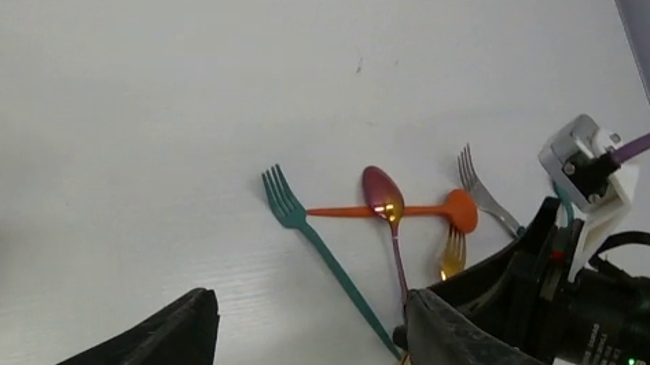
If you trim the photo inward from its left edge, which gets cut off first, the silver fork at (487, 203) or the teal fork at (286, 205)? the teal fork
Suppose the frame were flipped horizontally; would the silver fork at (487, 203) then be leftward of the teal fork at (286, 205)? yes
